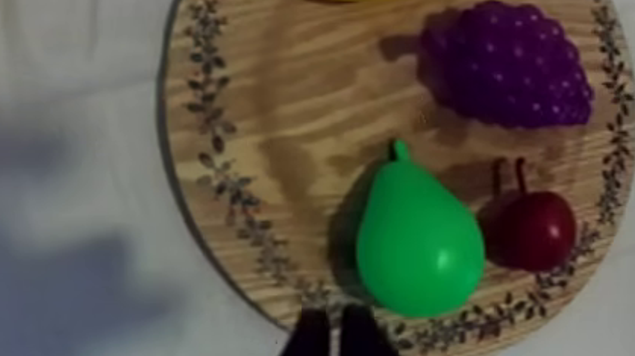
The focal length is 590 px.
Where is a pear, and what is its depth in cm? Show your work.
Position in the image: (419, 234)
Opposite edges: (369, 199), (466, 299)
Size in the image = √((466 - 369)² + (299 - 199)²) = 139 px
Real size ≈ 7.6 cm
Distance = focal length × real size / size in the image = 590 × 7.6 / 139 = 32.3 cm
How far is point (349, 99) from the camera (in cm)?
34.4
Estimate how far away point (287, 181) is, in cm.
33.2
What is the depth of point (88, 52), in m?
0.298
